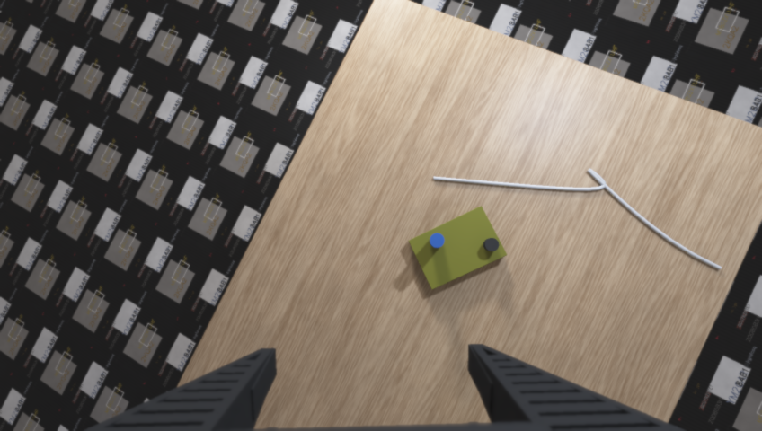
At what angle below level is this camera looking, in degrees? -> 80
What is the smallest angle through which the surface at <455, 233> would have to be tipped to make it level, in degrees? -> 0
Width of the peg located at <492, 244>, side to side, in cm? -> 1.7
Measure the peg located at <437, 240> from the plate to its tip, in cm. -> 5.4
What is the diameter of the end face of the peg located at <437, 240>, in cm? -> 1.7
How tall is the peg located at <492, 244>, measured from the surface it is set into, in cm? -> 1.6
